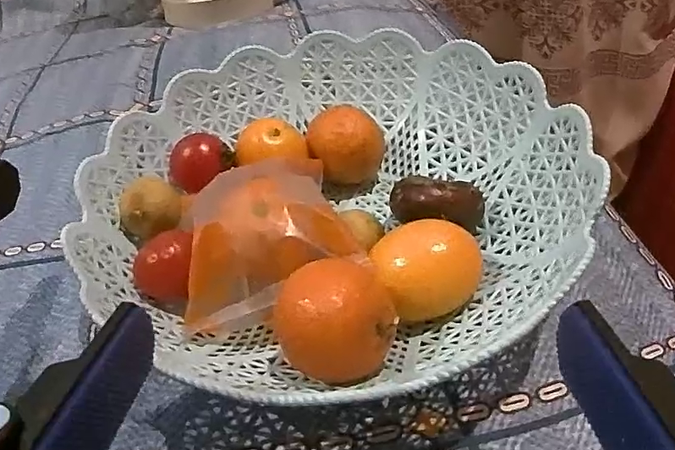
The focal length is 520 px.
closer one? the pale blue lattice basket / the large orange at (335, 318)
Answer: the large orange
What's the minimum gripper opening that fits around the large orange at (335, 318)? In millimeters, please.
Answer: 37 millimetres
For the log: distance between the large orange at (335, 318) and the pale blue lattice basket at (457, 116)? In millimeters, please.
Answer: 152 millimetres
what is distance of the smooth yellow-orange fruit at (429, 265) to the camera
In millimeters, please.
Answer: 177 millimetres
